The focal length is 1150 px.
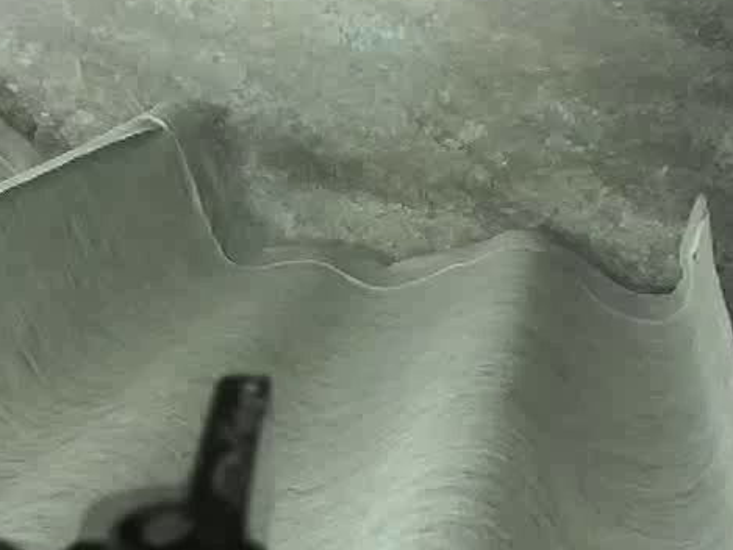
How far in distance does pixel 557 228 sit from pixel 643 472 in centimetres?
66.4

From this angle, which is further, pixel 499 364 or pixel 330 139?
pixel 330 139

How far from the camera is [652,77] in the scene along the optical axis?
57.35 inches

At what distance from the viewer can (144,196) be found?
1214 mm

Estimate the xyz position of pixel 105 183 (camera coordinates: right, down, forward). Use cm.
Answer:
(-25.9, -9.1, 113.2)

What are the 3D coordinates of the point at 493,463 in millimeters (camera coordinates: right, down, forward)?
(79, 118, 722)

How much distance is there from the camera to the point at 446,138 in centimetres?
152.6

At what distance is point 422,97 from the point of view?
151.9 centimetres

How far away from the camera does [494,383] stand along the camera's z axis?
0.867 m

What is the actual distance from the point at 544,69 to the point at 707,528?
2.668 ft

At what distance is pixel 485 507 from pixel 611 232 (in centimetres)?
91.2

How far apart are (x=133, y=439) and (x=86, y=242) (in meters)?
0.310

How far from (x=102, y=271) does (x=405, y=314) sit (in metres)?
0.337

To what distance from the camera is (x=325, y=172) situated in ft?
5.149

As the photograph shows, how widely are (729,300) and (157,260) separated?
763 millimetres

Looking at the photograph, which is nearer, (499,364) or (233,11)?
(499,364)

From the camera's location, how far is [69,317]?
1.005 meters

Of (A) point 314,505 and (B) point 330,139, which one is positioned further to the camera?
(B) point 330,139

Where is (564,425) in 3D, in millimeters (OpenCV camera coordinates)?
(155, 118, 898)

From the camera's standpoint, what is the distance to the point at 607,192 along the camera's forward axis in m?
1.505

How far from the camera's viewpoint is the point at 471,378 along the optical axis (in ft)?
2.881
